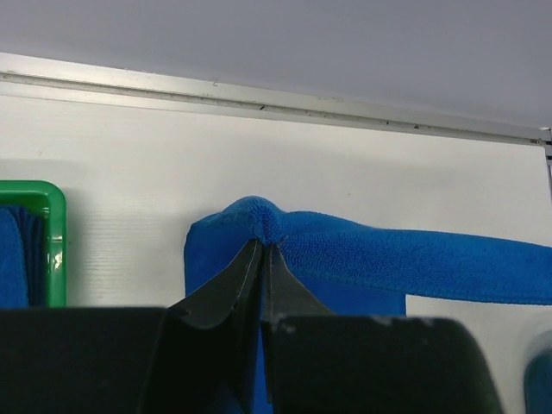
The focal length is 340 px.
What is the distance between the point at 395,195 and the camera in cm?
48.4

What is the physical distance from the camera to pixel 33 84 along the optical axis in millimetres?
341

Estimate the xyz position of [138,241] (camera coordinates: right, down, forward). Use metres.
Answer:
(-0.141, 0.032, 0.352)

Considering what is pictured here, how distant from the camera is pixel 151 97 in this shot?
383 mm

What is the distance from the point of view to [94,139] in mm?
346

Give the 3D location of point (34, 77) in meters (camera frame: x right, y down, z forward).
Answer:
(-0.245, -0.136, 0.342)

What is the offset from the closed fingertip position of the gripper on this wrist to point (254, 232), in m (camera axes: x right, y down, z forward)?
(-0.004, -0.007, 0.004)

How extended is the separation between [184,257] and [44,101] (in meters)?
0.21

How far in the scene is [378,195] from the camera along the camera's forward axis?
0.47m

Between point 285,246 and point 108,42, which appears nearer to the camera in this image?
point 285,246

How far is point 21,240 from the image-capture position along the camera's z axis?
0.905 ft

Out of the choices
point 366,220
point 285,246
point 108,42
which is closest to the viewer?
point 285,246

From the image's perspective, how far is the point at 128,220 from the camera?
350mm

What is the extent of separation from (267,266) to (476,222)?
53.8 cm

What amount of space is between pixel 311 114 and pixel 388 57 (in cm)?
11.7

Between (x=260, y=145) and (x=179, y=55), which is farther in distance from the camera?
(x=260, y=145)

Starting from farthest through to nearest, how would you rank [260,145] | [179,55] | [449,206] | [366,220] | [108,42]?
[449,206]
[366,220]
[260,145]
[179,55]
[108,42]

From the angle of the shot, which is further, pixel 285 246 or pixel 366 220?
pixel 366 220

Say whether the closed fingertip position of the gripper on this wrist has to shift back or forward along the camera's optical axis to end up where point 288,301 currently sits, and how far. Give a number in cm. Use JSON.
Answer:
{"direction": "back", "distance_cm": 6.7}

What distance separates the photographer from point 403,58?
423mm

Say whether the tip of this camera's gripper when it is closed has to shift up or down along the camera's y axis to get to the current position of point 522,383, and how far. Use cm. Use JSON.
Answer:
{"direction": "down", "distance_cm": 26.0}

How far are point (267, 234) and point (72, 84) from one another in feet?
1.07

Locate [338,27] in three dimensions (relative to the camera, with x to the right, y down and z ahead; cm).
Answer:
(7.0, -20.0, 36.7)

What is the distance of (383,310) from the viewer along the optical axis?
1.455ft

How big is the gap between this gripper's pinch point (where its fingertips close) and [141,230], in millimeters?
244

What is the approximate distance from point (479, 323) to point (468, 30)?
41.4 centimetres

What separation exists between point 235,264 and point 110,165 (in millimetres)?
292
